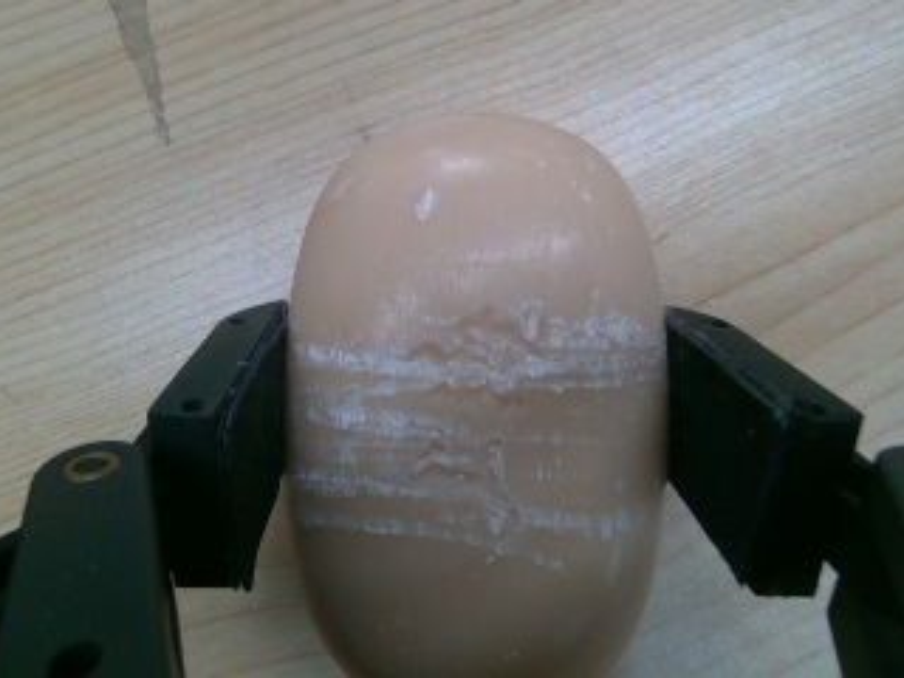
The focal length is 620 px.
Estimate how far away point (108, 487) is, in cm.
6.4
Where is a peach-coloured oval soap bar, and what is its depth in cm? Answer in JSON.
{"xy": [476, 470], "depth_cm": 7.4}
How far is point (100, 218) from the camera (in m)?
0.116
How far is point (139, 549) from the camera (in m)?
0.056
